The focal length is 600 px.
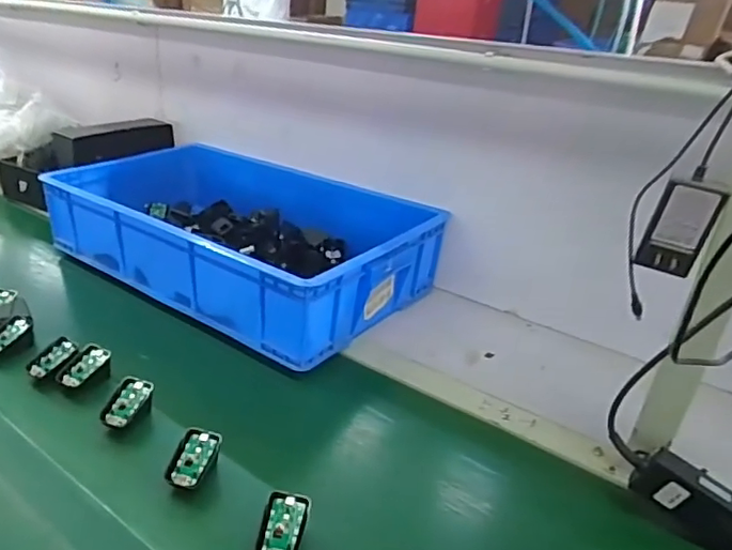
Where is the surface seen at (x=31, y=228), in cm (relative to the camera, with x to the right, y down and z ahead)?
(-83.2, -11.8, 140.2)

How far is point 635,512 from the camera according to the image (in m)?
0.677

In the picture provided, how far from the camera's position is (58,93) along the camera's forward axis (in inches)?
61.59

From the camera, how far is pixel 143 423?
71.5cm

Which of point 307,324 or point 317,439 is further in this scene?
point 317,439

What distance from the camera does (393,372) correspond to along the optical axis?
856 mm

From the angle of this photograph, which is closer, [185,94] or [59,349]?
[59,349]

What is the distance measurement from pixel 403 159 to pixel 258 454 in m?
0.589

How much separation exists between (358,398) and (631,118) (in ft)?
1.612

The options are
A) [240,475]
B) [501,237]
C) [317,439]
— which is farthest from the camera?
[501,237]

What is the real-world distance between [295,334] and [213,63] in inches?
29.85

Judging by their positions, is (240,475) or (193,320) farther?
(193,320)

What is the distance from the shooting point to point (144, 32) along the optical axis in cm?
132.1

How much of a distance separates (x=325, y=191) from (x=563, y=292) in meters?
0.549

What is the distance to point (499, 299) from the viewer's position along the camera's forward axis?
38.84 inches

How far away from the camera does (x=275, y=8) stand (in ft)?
8.208

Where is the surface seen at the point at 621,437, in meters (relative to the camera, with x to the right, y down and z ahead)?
(0.277, 0.180, 0.692)

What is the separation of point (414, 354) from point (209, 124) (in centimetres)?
77.5

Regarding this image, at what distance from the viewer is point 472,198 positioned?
40.47 inches

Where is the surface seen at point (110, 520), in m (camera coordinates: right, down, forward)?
(-0.260, 0.251, 0.566)

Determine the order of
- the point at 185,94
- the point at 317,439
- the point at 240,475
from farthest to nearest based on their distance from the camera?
the point at 185,94 > the point at 317,439 > the point at 240,475

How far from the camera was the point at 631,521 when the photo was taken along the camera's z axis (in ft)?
2.256

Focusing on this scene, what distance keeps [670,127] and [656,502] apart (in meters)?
0.398
